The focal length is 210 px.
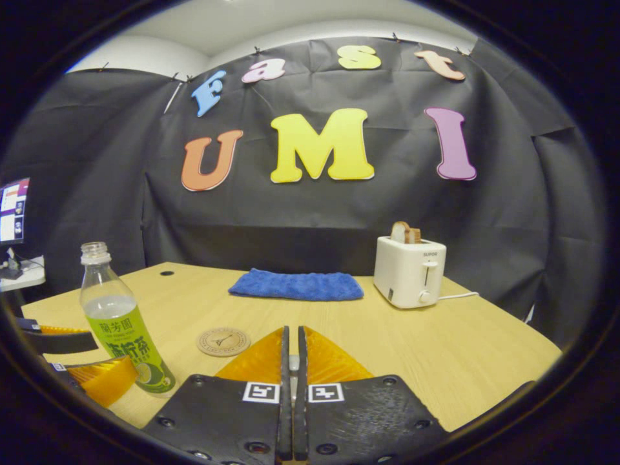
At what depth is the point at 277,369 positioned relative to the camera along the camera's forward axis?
83mm

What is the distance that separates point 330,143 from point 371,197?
26.2 cm

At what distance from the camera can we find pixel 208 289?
510mm

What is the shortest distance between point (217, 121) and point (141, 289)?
2.874 feet

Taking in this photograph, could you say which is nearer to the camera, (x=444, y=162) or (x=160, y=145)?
(x=444, y=162)

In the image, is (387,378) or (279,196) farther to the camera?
(279,196)

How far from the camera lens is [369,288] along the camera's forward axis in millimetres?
562

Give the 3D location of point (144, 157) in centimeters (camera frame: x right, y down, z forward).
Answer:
(-91.9, -49.6, 79.9)

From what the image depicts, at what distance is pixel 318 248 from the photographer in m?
0.675

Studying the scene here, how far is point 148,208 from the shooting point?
82.7cm

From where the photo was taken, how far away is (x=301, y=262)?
27.25 inches

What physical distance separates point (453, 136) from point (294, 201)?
62.5 cm

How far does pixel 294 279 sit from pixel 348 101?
76.3 cm

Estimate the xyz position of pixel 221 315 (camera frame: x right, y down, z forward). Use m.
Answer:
(-0.183, 0.196, 0.368)

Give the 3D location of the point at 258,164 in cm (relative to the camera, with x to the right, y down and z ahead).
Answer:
(-19.3, -29.4, 72.2)

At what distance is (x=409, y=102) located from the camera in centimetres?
55.5

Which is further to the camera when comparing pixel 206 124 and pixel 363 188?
pixel 206 124

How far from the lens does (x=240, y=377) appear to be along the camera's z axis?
7.2 centimetres

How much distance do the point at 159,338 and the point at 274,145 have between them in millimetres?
761

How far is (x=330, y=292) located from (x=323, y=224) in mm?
259

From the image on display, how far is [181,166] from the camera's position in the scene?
812 mm

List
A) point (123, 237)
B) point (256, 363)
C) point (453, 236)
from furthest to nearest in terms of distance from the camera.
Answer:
point (123, 237)
point (453, 236)
point (256, 363)

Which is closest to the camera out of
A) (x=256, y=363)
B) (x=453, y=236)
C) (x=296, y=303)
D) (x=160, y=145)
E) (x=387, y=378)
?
(x=387, y=378)
